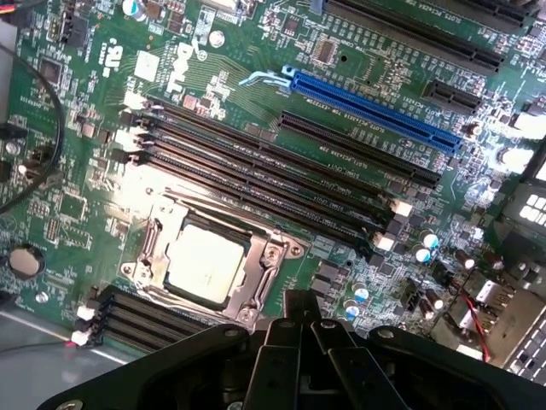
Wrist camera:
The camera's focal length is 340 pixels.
<question>For grasp planning: is the width of the CPU socket more than 200 mm?</question>
<answer>No.</answer>
<question>Is the CPU socket located up or down from the green motherboard at (186, 55), as seen in the picture?</question>
<answer>Down.</answer>
<question>Keeping the camera still, which direction would the green motherboard at (186, 55) have to move to be centred left-to-right in the image? Answer left or right.</question>
<answer>Right.</answer>
